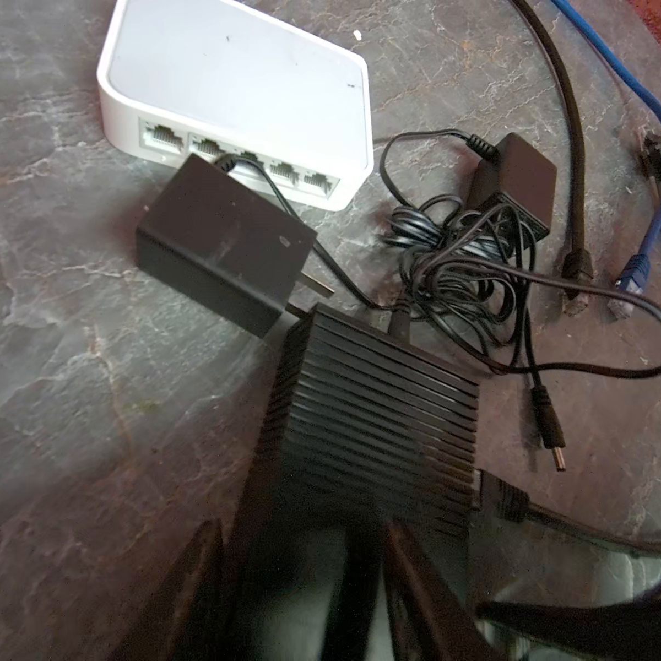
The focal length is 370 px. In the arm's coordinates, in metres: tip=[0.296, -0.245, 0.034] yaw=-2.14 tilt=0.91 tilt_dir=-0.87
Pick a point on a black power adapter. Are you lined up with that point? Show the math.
Black power adapter: at (220, 245)
Where the gripper would land if lowered vertically: (300, 543)
Gap right in the image ≈ -0.026 m
Gap up in the image ≈ 0.076 m
Image right, in the arm's axes = (cos(yaw), sin(yaw)) = (cos(-2.14), sin(-2.14)) = (-0.539, -0.842)
Image up, in the arm's axes = (-sin(yaw), cos(yaw)) = (0.842, -0.539)
Move = gap right × image right + gap up × image up = -0.026 × (-0.539, -0.842) + 0.076 × (0.842, -0.539) = (0.078, -0.019) m
Goal = tip + move = (0.296, -0.245) + (0.078, -0.019) = (0.374, -0.264) m
Length of the move = √(0.078² + (-0.019)²) = 0.080 m
Lined up (within 0.02 m)? 0.080 ≥ 0.02, so no
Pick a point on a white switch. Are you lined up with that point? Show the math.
White switch: at (236, 86)
Where the gripper would land if lowered vertically: (300, 543)
Gap right in the image ≈ -0.024 m
Gap up in the image ≈ 0.144 m
Image right, in the arm's axes = (cos(yaw), sin(yaw)) = (cos(-2.14), sin(-2.14)) = (-0.539, -0.842)
Image up, in the arm's axes = (-sin(yaw), cos(yaw)) = (0.842, -0.539)
Move = gap right × image right + gap up × image up = -0.024 × (-0.539, -0.842) + 0.144 × (0.842, -0.539) = (0.134, -0.057) m
Goal = tip + move = (0.296, -0.245) + (0.134, -0.057) = (0.430, -0.302) m
Length of the move = √(0.134² + (-0.057)²) = 0.146 m
Lined up (within 0.02 m)? 0.146 ≥ 0.02, so no
